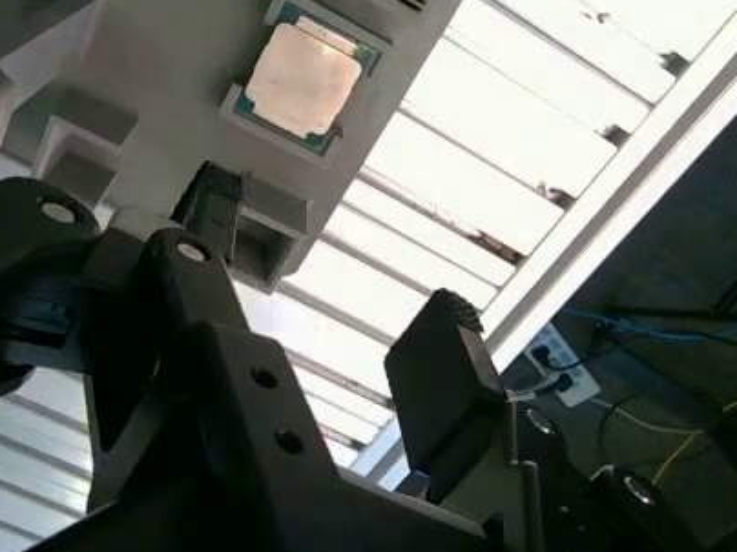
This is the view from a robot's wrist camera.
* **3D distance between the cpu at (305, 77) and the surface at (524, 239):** 149 mm
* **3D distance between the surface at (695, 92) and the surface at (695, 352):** 1165 mm
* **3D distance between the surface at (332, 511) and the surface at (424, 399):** 69 mm
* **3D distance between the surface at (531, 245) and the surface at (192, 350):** 328 mm
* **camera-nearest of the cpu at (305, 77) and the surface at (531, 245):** the cpu at (305, 77)
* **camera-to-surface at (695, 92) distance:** 361 mm
